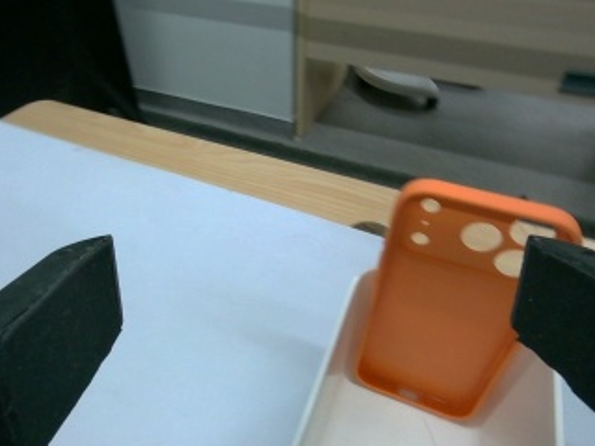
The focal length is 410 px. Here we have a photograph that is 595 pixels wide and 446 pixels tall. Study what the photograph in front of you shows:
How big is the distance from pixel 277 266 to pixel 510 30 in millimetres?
1128

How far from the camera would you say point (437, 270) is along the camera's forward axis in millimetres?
193

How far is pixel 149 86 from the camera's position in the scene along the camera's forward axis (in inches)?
65.90

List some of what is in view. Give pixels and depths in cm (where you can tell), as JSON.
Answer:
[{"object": "white tray", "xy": [331, 391]}, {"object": "orange phone case", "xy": [450, 307], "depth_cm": 20.5}]

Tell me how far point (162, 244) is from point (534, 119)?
1.847 meters

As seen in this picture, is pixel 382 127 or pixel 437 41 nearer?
pixel 437 41

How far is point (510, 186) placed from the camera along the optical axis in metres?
1.432

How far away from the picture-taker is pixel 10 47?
112.5 centimetres

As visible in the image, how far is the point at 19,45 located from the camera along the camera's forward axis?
1.149m

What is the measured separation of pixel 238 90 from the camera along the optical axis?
5.067 feet

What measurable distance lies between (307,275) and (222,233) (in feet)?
0.300

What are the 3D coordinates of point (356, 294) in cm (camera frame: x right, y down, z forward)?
(3.0, 3.8, 21.4)

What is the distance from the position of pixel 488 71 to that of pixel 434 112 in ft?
1.931

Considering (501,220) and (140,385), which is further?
(140,385)

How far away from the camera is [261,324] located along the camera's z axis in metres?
0.301

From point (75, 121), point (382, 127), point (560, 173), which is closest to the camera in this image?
point (75, 121)

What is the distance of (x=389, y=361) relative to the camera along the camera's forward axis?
0.246 m

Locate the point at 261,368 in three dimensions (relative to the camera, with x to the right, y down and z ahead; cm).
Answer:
(-2.5, 10.0, 27.7)
